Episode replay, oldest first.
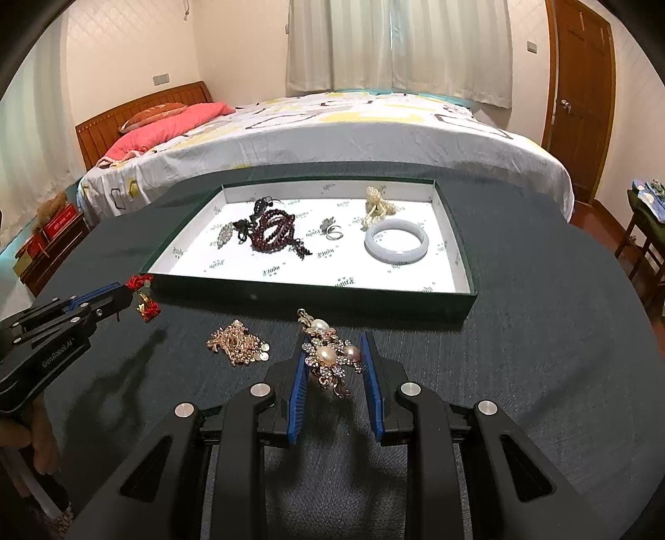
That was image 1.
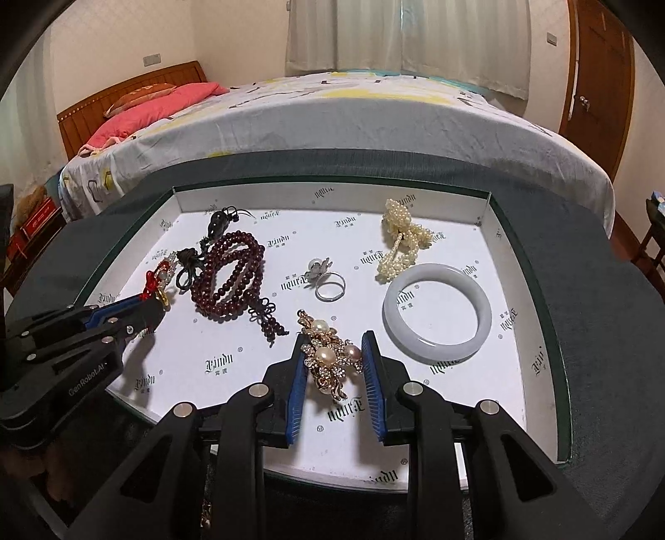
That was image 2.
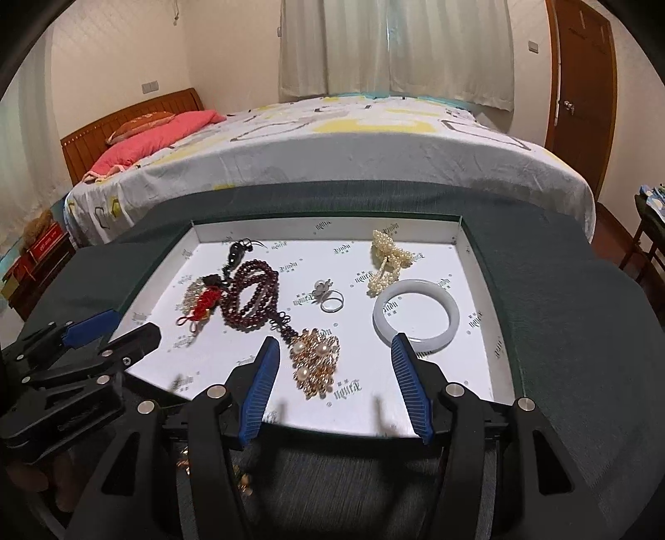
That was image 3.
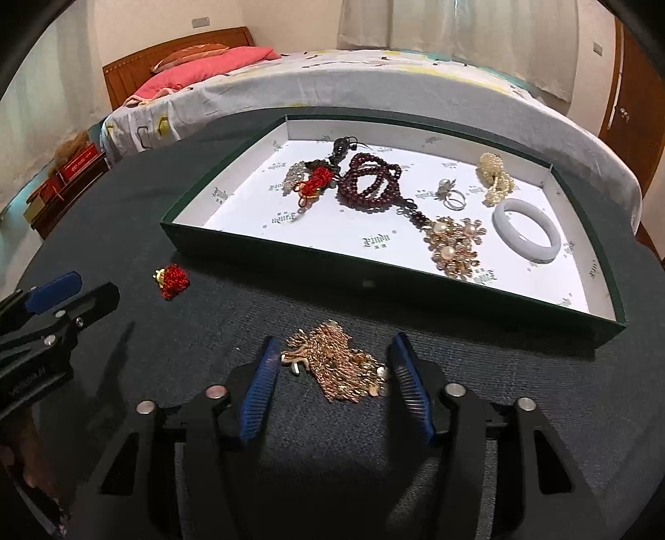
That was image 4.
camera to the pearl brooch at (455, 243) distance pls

roughly 15.0 cm

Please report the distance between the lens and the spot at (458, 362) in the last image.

roughly 11.8 cm

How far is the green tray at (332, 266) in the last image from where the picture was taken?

roughly 12.4 cm

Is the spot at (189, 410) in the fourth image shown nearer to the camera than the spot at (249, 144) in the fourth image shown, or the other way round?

the spot at (189, 410) in the fourth image shown

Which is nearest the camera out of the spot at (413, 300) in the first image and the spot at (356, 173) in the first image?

the spot at (413, 300) in the first image

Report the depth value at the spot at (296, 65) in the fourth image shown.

roughly 57.1 cm

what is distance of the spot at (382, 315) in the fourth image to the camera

roughly 13.8 cm

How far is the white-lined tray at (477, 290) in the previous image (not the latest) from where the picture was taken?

roughly 19.6 cm

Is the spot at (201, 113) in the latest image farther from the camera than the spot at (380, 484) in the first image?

yes

